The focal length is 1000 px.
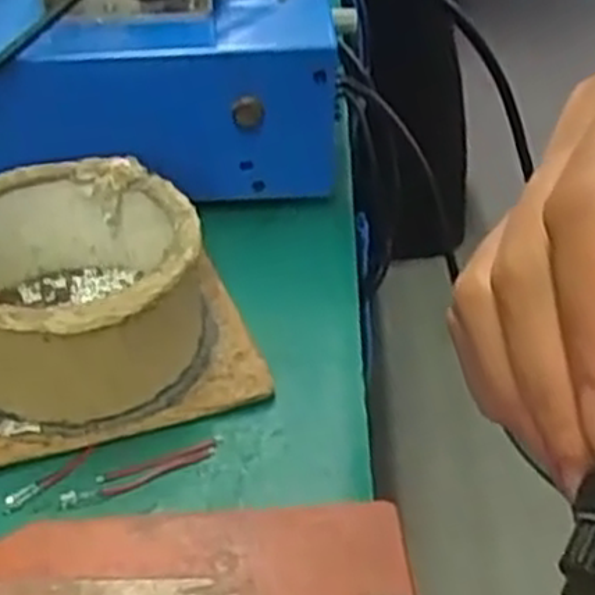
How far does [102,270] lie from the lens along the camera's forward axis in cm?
36.7

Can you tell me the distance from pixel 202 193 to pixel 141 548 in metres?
0.19

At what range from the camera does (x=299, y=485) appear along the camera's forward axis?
297mm

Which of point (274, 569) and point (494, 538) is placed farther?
point (494, 538)

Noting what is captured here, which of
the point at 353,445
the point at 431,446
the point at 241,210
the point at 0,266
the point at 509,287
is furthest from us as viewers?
the point at 431,446

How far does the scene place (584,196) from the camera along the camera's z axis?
0.18 metres

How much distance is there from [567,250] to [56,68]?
9.14 inches

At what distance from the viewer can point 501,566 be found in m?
1.25

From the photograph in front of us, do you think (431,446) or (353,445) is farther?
(431,446)

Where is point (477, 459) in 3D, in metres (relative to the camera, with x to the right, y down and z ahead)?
(0.217, 0.197, 1.231)

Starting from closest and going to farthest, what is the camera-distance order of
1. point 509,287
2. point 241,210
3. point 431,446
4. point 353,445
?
point 509,287 < point 353,445 < point 241,210 < point 431,446

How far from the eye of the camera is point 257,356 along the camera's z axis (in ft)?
1.09

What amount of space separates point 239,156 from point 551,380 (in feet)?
0.70

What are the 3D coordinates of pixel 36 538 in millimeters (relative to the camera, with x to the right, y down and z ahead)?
(-62, 57, 232)

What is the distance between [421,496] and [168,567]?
3.346ft

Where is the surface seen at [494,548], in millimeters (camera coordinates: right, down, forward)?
(240, 308, 1242)

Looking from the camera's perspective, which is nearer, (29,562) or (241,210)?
(29,562)

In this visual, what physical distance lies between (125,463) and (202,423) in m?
0.03

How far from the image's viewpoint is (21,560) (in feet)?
0.74

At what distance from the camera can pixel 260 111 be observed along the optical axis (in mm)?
367

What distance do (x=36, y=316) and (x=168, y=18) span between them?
0.483ft

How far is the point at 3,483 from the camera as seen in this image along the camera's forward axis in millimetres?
292

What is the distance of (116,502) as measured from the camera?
289 mm
